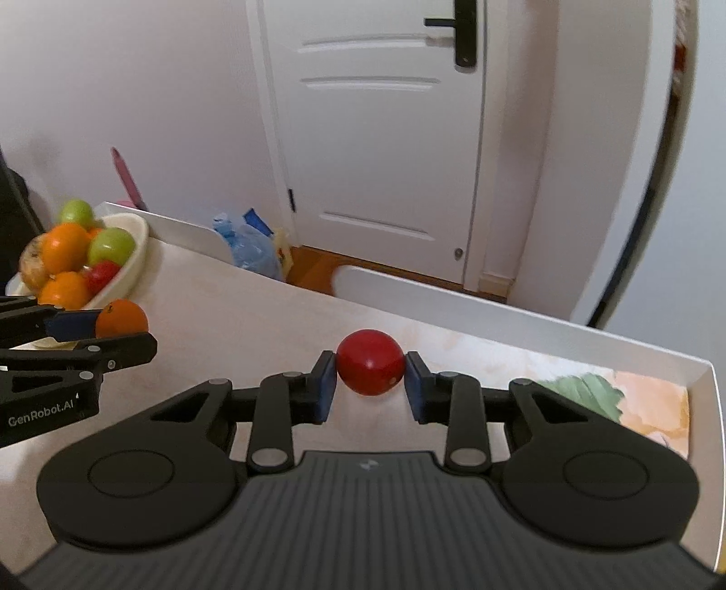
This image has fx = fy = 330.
What's the camera's distance to the surface at (x=483, y=76)?
1: 152.2 centimeters 2: 78.8 centimeters
2
For my depth test, please say which of the surface at (x=388, y=234) and the surface at (x=535, y=165) is the farther object.
1: the surface at (x=535, y=165) 2: the surface at (x=388, y=234)
2
Okay, the surface at (x=444, y=220) versus the surface at (x=459, y=122): which one's closer to the camera?
1: the surface at (x=444, y=220) 2: the surface at (x=459, y=122)
2
What is the distance between the camera and the surface at (x=620, y=377)?
1: 100.0 centimeters 2: 16.6 centimeters 3: 30.2 centimeters 4: 55.0 centimeters
2
What's the distance from my viewpoint to the surface at (x=282, y=182)?
1: 292.0 centimeters 2: 136.8 centimeters
2
